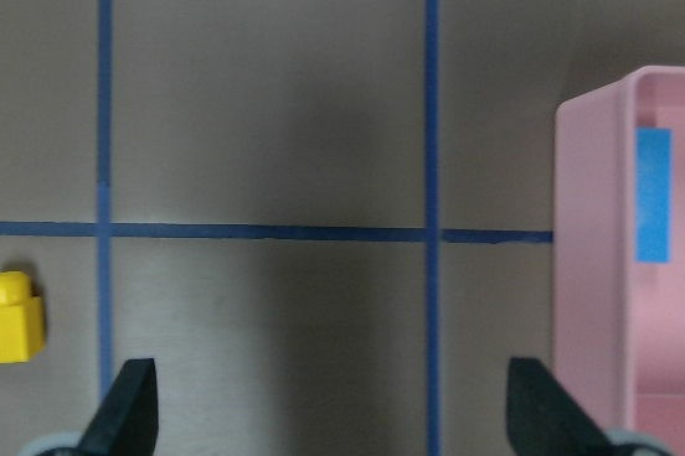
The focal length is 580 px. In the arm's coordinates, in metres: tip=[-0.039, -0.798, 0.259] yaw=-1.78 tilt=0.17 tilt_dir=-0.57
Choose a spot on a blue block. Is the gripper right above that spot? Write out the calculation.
Blue block: pixel (653, 176)
Where the gripper would land: (290, 255)
Offset right in the picture ≈ 0.250 m
Offset up in the picture ≈ 0.052 m
Picture right, in the arm's axes = (cos(yaw), sin(yaw)) = (cos(-1.78), sin(-1.78)) = (-0.208, -0.978)
Picture up, in the arm's axes = (-sin(yaw), cos(yaw)) = (0.978, -0.208)
Move = offset right · picture right + offset up · picture up = 0.250 · (-0.208, -0.978) + 0.052 · (0.978, -0.208) = (-0.001, -0.255) m
Target = tip + move = (-0.039, -0.798) + (-0.001, -0.255) = (-0.040, -1.053) m
Length of the move = √((-0.001)² + (-0.255)²) = 0.255 m
Lined up (within 0.02 m)? 0.255 ≥ 0.02, so no
